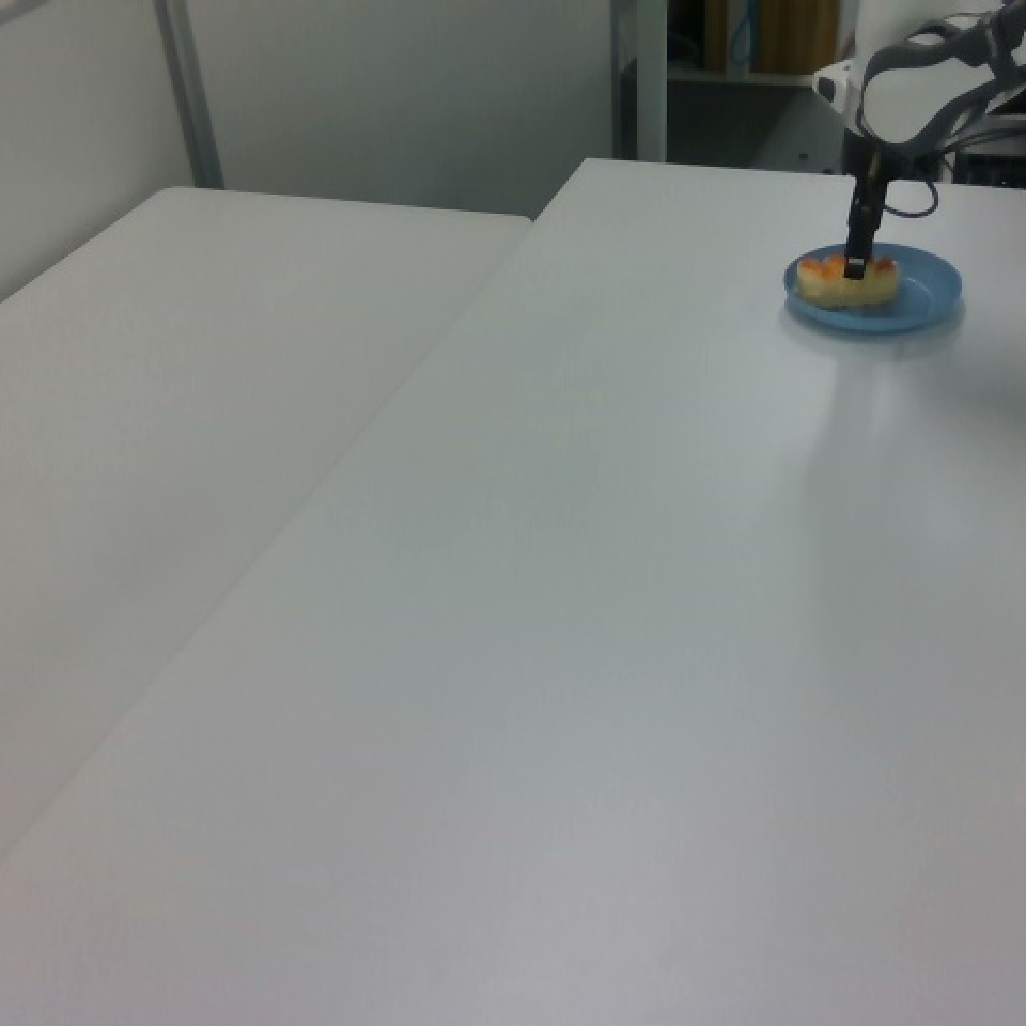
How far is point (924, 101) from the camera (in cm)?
115.4
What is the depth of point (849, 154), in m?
1.370
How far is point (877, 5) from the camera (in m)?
1.236
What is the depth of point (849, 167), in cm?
137.7
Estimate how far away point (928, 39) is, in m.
1.177
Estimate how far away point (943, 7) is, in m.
1.212
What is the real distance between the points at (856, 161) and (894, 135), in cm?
17.6
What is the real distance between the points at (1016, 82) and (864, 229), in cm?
29.6
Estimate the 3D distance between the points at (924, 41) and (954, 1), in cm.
6.7
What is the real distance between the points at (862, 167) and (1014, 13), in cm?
30.3
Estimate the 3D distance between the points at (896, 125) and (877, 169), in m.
0.181
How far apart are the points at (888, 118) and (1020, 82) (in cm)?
12.4
